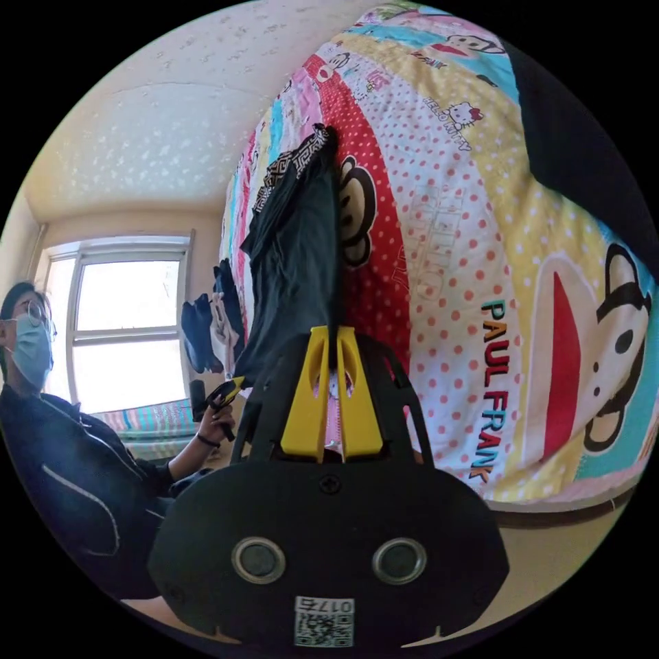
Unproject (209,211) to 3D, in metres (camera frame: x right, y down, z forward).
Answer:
(-1.082, -1.122, 1.303)

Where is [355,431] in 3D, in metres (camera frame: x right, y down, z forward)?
(0.009, 0.034, 0.064)

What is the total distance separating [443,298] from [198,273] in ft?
5.734

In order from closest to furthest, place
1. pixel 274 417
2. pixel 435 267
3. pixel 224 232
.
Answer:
1. pixel 274 417
2. pixel 435 267
3. pixel 224 232

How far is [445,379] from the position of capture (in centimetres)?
14.4

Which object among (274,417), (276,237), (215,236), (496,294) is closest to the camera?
(274,417)

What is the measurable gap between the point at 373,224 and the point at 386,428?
0.222 meters

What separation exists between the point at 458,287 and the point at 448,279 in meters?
0.012

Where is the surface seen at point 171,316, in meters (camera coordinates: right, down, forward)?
(-1.379, -0.172, 1.341)

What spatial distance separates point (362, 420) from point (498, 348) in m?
0.122

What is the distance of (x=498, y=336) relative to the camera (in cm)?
10.9

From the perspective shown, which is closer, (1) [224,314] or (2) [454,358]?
(2) [454,358]

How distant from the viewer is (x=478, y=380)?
120 millimetres

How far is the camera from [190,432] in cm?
109.9

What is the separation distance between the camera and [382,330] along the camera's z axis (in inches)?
7.91

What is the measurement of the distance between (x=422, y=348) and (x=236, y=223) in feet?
3.394

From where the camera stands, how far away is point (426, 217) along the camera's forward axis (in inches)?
5.98

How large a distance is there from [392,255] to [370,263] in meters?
0.032

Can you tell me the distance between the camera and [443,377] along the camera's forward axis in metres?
0.145

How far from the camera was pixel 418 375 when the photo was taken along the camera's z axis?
165mm

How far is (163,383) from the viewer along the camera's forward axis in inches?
49.29

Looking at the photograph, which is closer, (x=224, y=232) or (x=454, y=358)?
(x=454, y=358)

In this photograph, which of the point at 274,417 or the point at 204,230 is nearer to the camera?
the point at 274,417
